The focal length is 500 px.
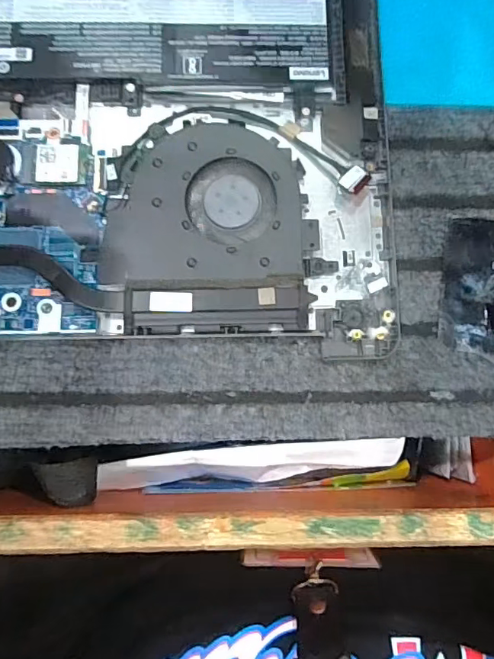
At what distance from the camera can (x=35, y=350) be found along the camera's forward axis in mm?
263

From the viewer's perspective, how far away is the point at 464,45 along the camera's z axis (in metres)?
0.283

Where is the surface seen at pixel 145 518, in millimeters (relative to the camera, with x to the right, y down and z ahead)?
(-49, 92, 253)

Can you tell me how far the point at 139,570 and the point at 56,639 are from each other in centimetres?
7.2

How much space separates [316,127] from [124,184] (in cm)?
10.9

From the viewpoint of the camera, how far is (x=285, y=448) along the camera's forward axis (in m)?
0.313

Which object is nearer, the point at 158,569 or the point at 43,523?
the point at 43,523

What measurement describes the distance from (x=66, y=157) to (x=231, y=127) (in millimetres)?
88

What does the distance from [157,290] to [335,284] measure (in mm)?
92

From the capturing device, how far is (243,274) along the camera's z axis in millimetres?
256

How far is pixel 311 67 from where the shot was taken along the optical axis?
27.0 centimetres

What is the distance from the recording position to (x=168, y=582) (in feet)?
1.363

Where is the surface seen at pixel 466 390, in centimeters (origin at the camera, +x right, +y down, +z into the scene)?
(11.5, 3.1, 25.7)

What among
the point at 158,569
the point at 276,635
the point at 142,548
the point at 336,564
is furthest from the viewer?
the point at 158,569

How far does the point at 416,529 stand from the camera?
9.87 inches

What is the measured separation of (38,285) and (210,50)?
0.512 feet

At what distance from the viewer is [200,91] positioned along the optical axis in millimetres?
278

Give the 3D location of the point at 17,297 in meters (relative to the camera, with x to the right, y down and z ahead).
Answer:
(-0.116, -0.017, 0.260)

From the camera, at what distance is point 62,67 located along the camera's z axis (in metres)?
0.273

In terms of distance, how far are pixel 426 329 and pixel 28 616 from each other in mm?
366

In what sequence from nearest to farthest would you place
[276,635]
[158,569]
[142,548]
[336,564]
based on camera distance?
[142,548] < [276,635] < [336,564] < [158,569]

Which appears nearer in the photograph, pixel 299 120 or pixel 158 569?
pixel 299 120
